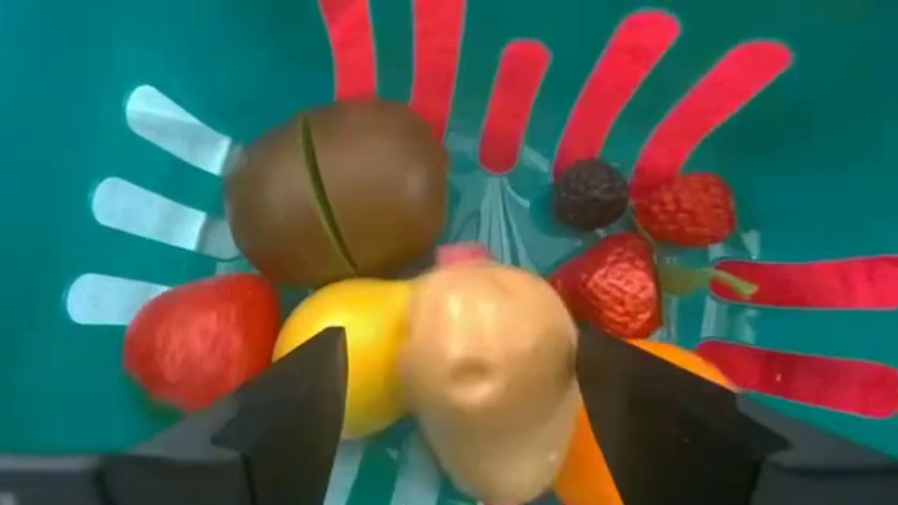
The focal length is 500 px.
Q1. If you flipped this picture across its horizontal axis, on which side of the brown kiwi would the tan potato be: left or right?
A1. Right

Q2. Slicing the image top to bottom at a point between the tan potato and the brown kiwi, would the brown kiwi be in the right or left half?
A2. Left

